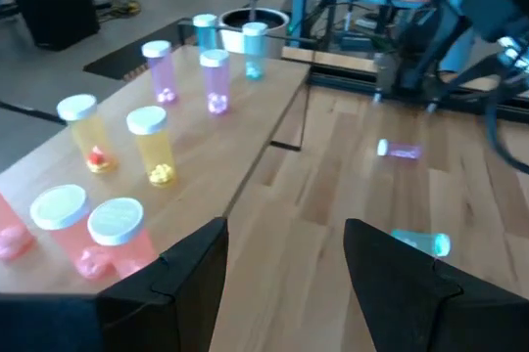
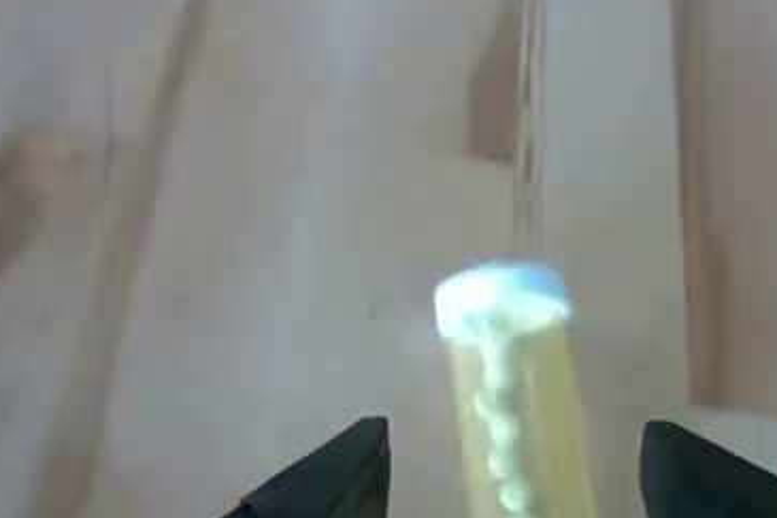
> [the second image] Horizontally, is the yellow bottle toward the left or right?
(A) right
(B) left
(A) right
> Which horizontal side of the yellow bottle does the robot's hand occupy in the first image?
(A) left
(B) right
(B) right
